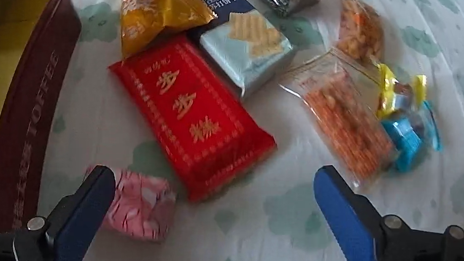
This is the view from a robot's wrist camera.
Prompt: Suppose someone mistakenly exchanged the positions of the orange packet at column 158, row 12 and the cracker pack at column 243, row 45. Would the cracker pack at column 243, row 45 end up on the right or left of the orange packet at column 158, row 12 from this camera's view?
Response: left

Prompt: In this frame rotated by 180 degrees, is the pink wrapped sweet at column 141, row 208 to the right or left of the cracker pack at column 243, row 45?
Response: right

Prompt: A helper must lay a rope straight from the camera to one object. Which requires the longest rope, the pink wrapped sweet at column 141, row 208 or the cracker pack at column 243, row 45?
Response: the cracker pack

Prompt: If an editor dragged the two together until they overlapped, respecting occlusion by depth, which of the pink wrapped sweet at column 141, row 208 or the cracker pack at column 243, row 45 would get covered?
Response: the cracker pack

